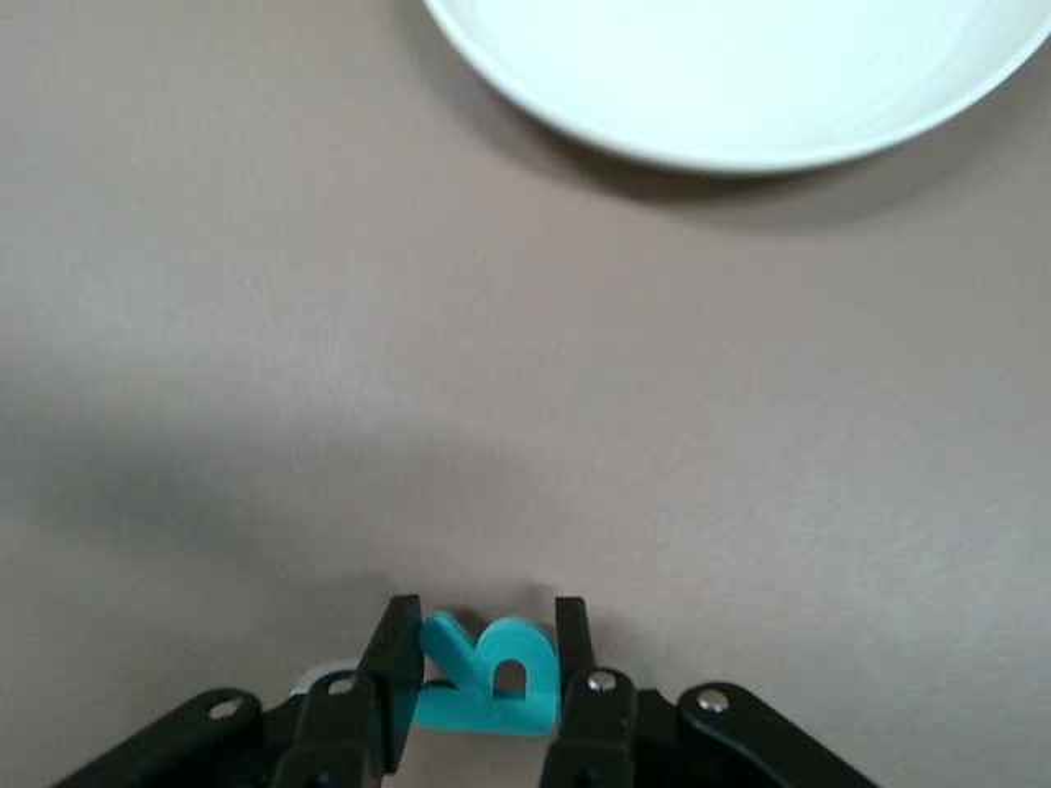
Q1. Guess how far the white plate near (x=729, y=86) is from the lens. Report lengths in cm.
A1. 19.3

